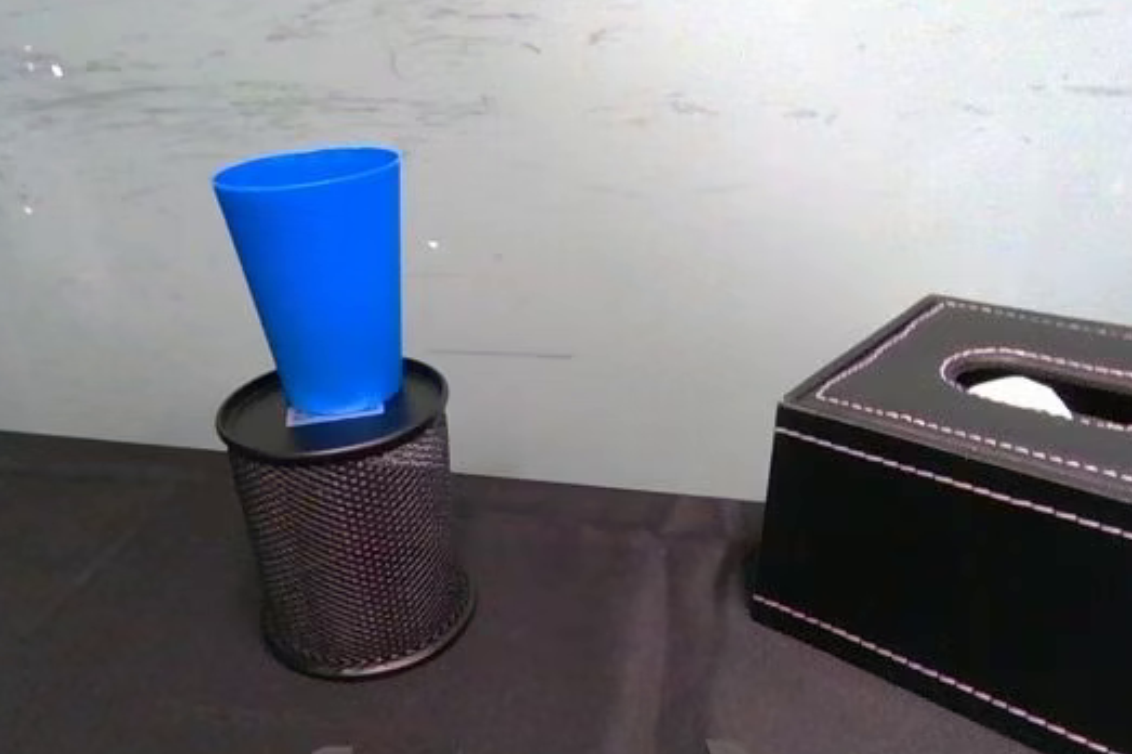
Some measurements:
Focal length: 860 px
Hey, how wide's the blue cup? Give it in m. Answer in JSON.
=> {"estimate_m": 0.050}
What would the blue cup measure tip to tip? Give it in m. Answer in JSON.
=> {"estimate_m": 0.095}
